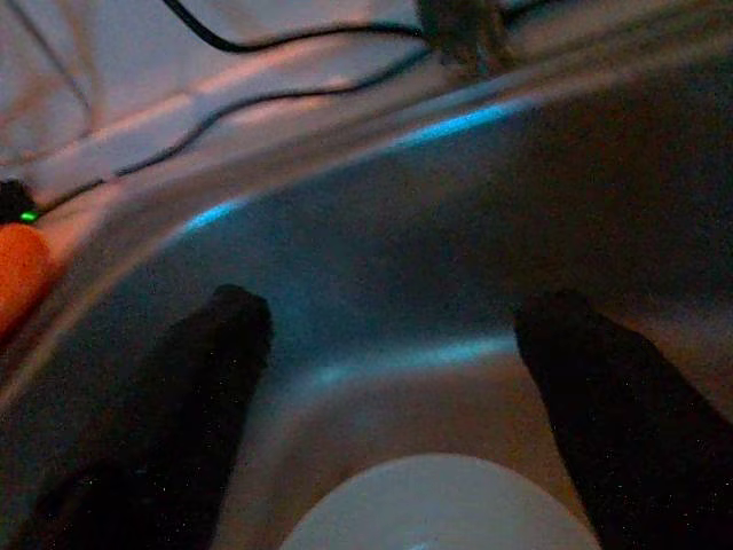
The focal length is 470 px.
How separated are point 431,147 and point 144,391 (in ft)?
0.640

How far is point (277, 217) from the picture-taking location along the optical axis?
0.263 meters

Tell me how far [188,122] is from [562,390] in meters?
0.330

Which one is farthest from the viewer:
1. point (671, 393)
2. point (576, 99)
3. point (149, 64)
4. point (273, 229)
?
point (149, 64)

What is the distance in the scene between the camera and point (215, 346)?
73mm

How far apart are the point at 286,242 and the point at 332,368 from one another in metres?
0.107

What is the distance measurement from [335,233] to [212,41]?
0.395 ft

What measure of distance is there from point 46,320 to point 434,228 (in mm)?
215

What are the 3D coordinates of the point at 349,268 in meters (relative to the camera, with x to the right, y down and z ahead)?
(-0.008, -0.004, 0.278)

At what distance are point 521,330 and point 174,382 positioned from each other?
0.073m

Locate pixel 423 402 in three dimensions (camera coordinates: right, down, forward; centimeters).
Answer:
(4.1, 8.6, 30.9)

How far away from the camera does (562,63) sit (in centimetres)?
21.9

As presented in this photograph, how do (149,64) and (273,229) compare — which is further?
(149,64)

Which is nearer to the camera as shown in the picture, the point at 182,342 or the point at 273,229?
the point at 182,342

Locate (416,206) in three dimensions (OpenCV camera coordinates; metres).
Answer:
(0.029, -0.037, 0.247)

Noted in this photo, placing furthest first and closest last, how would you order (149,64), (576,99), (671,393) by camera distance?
(149,64)
(576,99)
(671,393)

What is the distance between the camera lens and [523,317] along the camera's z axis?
10.1cm

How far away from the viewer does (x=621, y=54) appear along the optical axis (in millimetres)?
206

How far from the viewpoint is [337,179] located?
24.6 centimetres

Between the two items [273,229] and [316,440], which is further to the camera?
[316,440]

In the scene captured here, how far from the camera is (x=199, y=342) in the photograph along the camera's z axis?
73 mm

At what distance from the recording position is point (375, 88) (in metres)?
0.280

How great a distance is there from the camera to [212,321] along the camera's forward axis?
0.262ft
